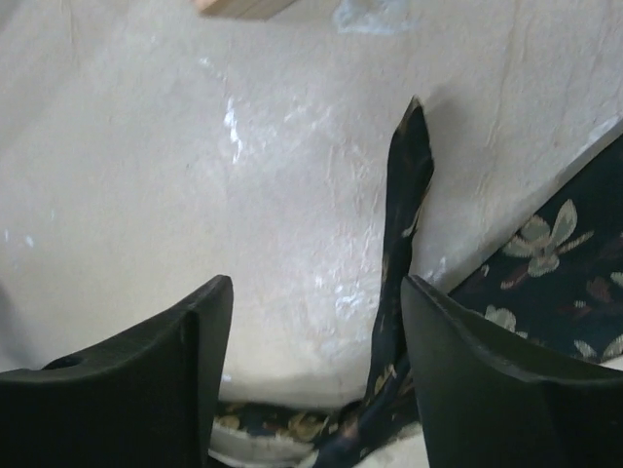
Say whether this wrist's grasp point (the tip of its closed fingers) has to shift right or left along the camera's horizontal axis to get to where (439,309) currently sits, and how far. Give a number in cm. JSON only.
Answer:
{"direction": "right", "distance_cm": 3.0}

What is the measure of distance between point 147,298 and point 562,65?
0.826ft

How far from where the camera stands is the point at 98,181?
0.25 m

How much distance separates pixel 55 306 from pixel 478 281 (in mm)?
291

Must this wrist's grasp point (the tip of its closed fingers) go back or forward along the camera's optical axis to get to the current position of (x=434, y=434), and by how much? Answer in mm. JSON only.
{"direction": "back", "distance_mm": 42}

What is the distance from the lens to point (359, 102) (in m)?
0.18

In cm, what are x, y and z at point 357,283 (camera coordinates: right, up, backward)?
(2.3, -2.5, -21.3)

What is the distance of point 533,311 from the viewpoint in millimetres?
182

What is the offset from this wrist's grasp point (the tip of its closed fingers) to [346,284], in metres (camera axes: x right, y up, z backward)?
(0.016, -0.008, -0.066)

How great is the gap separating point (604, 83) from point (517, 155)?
36 mm

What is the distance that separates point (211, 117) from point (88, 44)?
7.5 centimetres

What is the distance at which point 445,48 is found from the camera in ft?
0.52

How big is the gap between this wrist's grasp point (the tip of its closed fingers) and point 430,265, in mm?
71

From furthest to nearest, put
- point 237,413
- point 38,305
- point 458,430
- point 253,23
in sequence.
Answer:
1. point 38,305
2. point 237,413
3. point 253,23
4. point 458,430

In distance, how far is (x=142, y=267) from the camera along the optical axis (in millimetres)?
263

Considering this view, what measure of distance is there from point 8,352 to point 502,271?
1.298 ft

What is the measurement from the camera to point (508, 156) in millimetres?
166

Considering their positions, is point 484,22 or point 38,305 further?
point 38,305

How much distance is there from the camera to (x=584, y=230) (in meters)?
0.16

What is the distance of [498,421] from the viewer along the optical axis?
0.07 meters

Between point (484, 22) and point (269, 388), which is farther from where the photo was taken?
point (269, 388)

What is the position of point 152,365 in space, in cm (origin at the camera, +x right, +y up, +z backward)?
(-3.0, -2.5, -8.0)

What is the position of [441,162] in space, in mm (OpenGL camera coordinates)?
(54, 30, -176)

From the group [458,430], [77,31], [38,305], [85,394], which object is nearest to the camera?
[85,394]

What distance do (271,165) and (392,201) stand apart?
0.200 feet

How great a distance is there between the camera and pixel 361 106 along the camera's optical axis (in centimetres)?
17.8

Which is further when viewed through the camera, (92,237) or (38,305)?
(38,305)
